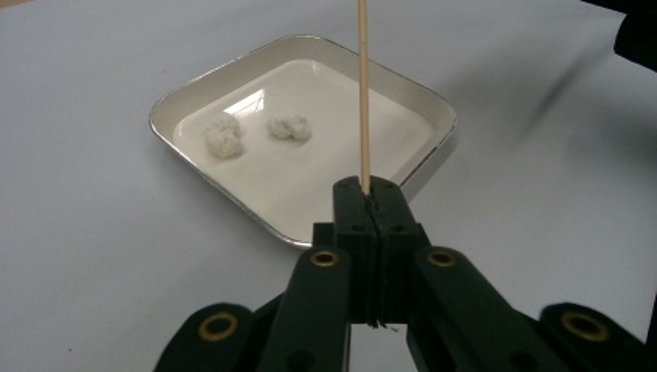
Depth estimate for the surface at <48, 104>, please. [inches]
8.8
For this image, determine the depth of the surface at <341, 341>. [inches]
2.0
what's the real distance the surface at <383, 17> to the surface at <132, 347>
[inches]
13.4
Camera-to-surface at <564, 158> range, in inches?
8.9
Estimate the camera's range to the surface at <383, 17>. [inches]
13.4
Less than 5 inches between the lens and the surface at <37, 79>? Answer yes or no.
No.
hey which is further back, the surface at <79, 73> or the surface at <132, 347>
surface at <79, 73>
